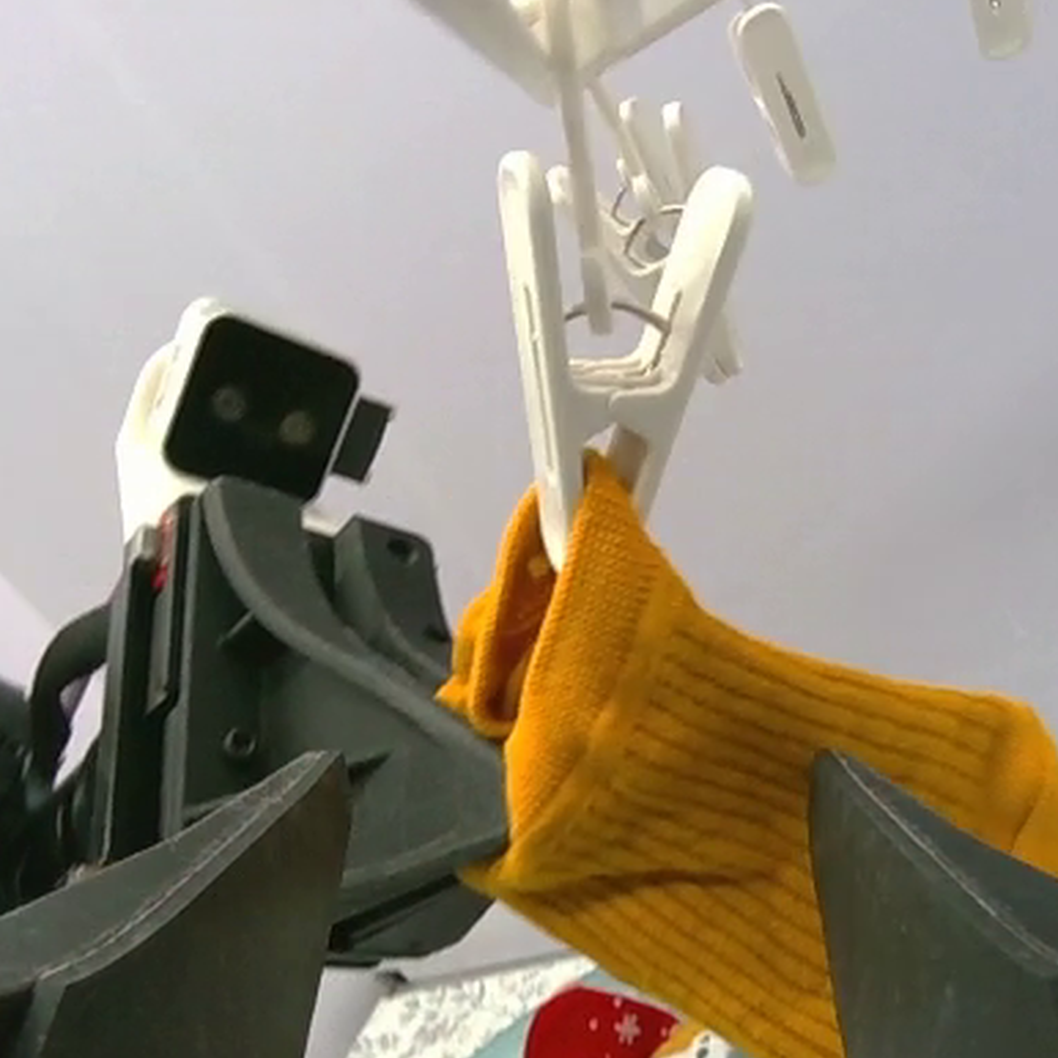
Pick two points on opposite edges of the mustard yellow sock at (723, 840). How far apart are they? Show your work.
Actual span ≈ 5.4 cm
Opposite edges: (639, 987), (826, 664)
Apparent span = √((826 - 639)² + (987 - 664)²) = 373 px
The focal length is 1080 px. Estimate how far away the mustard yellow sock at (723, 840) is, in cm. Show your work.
Distance from the camera = focal length × actual span / apparent span = 1080 × 5.4 / 373 = 15.6 cm
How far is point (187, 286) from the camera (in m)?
0.643
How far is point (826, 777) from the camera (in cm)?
13.8
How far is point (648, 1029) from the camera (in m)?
0.610
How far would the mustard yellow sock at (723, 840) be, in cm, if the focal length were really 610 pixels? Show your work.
Distance from the camera = focal length × actual span / apparent span = 610 × 5.4 / 373 = 8.8 cm
